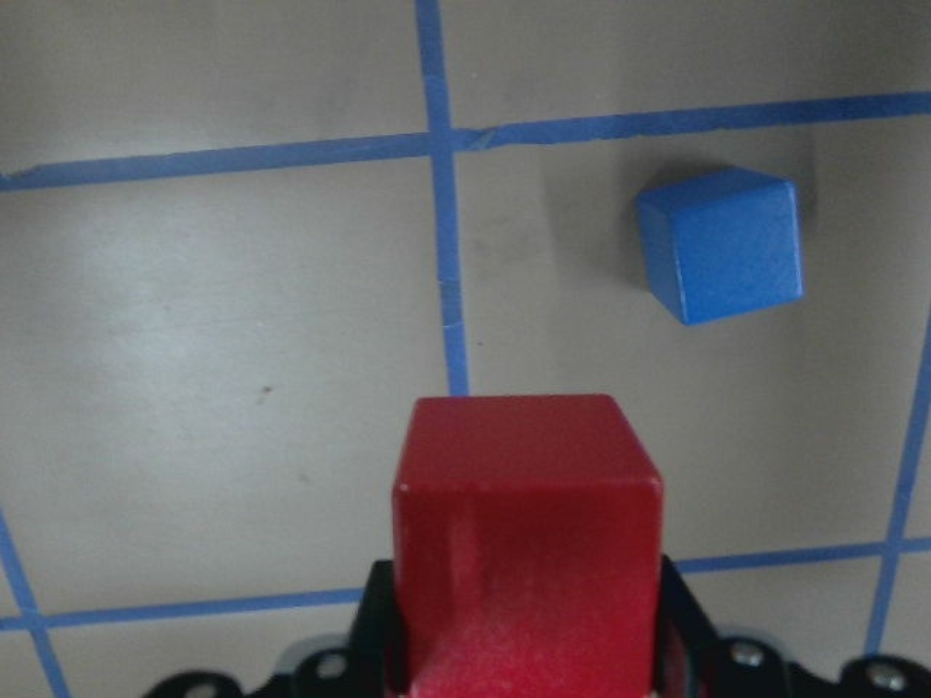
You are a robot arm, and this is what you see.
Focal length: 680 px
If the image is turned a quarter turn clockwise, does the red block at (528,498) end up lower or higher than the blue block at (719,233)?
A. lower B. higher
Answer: B
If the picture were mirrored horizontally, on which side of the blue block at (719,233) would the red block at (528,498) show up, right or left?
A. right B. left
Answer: A
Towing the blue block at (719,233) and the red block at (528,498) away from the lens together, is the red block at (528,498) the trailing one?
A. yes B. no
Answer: A
